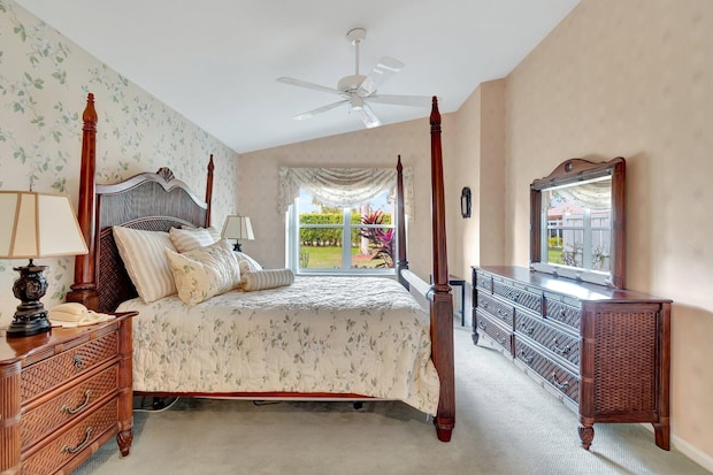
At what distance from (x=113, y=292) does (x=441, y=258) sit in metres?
2.11

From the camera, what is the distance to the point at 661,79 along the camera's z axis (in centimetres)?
203

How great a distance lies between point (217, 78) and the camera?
2.84 meters

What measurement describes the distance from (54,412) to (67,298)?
0.81 meters

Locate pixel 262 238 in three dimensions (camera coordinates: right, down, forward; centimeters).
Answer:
(-135, 2, 507)

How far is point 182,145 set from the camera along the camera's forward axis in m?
3.52

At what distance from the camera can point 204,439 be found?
2.02m

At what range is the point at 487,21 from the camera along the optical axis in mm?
2774

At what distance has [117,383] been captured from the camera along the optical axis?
1818mm

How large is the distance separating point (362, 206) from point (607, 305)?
3599mm

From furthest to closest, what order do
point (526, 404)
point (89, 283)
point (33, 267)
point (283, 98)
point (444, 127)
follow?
point (444, 127), point (283, 98), point (526, 404), point (89, 283), point (33, 267)

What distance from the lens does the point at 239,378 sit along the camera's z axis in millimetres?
2083

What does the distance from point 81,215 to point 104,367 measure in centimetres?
88

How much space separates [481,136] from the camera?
4052 mm

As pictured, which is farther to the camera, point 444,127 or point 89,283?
point 444,127

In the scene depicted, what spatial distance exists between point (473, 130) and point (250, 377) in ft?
12.0

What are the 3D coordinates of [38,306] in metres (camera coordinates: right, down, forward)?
(-1.38, 0.30, 1.54)

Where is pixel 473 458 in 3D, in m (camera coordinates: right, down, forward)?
(0.61, 1.16, 1.86)

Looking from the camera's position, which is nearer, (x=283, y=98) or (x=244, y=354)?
(x=244, y=354)

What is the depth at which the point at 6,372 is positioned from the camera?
122 cm

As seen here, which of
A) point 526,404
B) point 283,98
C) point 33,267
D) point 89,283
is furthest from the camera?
point 283,98

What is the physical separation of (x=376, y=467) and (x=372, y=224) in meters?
3.70
